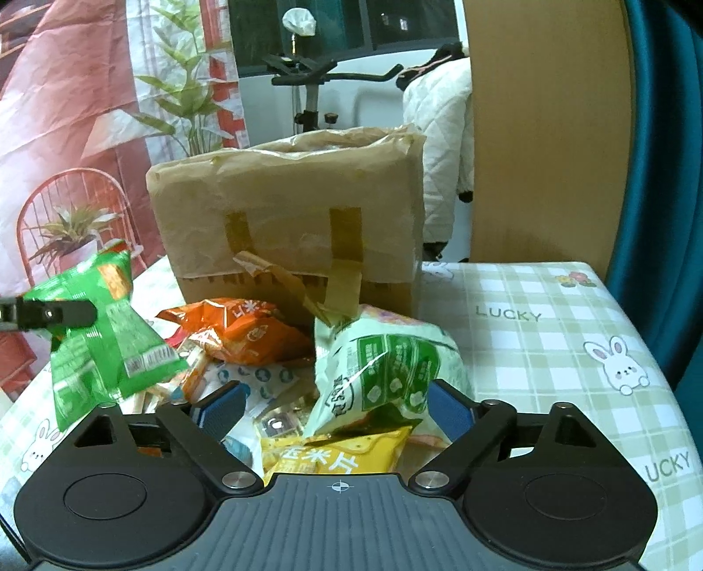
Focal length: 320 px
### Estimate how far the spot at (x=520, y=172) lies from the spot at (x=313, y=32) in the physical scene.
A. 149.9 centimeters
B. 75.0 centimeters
A.

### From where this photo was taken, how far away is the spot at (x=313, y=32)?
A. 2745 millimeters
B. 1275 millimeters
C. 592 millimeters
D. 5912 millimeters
B.

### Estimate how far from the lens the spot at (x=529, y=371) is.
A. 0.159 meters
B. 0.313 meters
B.

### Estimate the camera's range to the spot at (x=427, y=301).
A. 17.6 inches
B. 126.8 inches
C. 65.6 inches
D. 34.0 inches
A.

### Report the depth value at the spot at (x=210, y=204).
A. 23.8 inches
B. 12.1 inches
B.

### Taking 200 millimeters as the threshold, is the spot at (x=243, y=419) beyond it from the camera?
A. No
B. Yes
B.

